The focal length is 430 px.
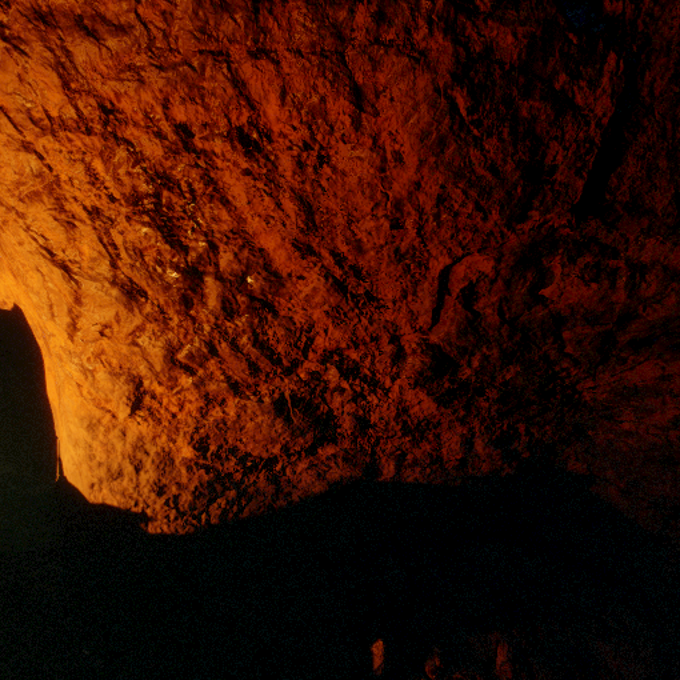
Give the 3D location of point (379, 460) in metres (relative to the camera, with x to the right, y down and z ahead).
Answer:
(0.22, 0.65, 2.36)

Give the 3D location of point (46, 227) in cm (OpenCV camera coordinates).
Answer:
(-118, -46, 174)

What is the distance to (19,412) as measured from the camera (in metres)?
2.99

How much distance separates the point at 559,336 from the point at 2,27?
7.70ft

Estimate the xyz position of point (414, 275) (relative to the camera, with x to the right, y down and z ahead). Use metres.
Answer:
(0.30, -0.26, 1.70)

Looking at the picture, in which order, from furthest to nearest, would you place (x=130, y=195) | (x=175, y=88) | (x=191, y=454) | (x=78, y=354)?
(x=191, y=454), (x=78, y=354), (x=130, y=195), (x=175, y=88)

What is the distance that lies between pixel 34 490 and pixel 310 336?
228 centimetres

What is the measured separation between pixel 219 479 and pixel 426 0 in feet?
7.24

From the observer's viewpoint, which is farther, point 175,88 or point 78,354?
point 78,354

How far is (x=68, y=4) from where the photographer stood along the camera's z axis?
1299 mm

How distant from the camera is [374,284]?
177cm

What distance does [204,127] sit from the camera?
1.46m

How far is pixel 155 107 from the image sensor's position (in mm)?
1448

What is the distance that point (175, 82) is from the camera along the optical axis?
1.39m

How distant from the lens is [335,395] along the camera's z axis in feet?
7.11

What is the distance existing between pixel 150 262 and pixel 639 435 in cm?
243

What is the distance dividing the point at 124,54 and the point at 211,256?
0.73 metres

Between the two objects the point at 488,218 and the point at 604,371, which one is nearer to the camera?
the point at 488,218

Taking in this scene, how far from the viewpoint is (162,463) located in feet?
7.31

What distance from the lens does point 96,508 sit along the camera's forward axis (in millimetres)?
2299

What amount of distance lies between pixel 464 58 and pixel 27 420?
335cm

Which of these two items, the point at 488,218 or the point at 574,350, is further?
the point at 574,350

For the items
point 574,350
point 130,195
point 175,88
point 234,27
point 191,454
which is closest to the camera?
point 234,27
